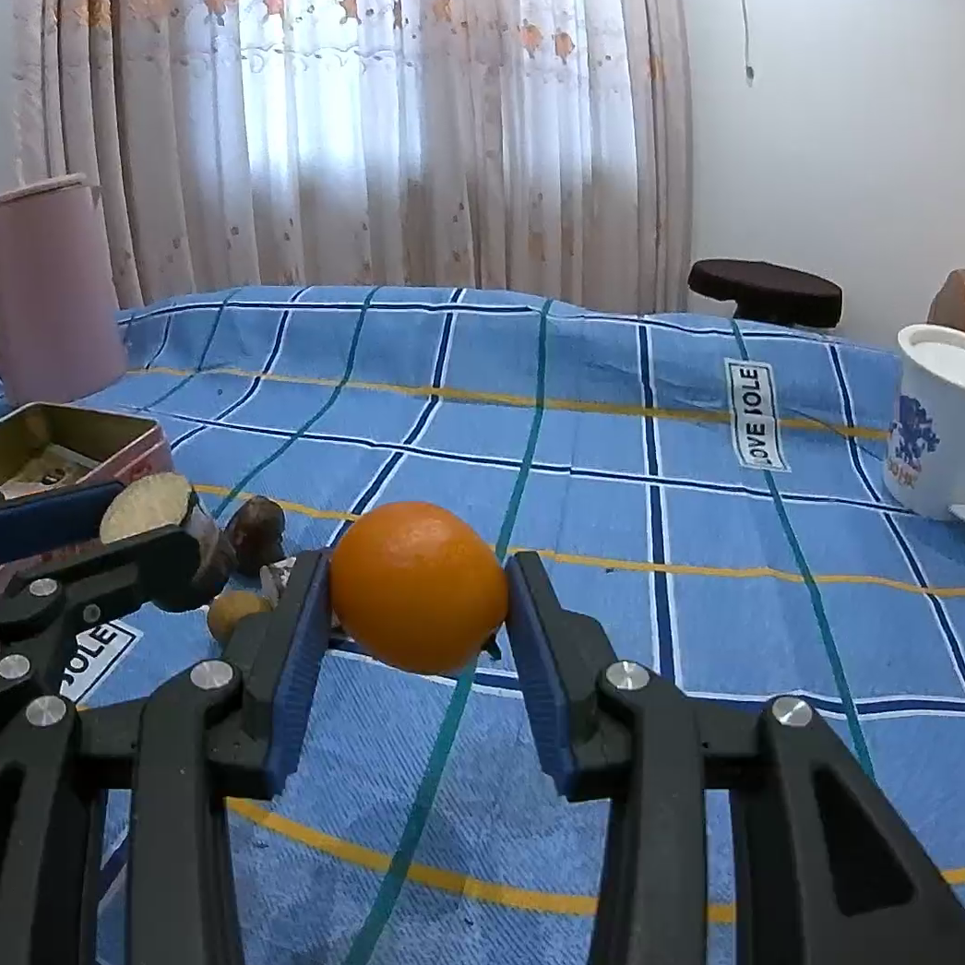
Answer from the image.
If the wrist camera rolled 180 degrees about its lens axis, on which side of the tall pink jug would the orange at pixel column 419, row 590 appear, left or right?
left
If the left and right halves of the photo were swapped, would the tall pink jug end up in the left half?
no
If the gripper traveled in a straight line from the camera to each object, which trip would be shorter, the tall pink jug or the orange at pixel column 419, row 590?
the orange
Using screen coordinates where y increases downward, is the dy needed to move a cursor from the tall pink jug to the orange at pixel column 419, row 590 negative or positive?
positive
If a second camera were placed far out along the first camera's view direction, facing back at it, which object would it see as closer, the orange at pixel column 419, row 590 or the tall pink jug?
the tall pink jug
